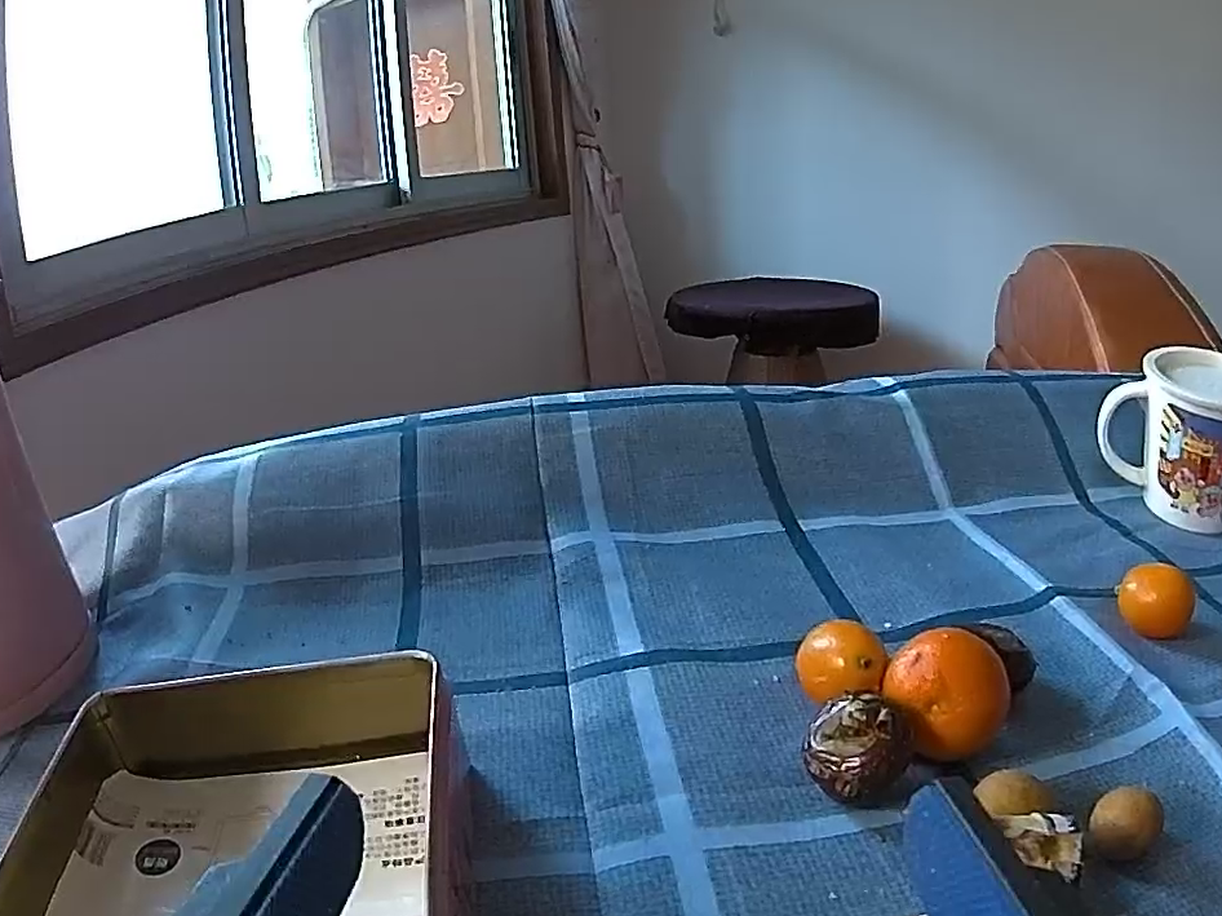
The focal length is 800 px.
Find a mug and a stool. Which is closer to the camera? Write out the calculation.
Mug: pixel (1205, 399), depth: about 36.5 cm
Stool: pixel (783, 323), depth: about 207.2 cm
Comparison: 36.5 < 207.2
Answer: mug
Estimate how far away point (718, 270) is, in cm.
258.5
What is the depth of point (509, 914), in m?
0.227
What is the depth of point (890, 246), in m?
2.339
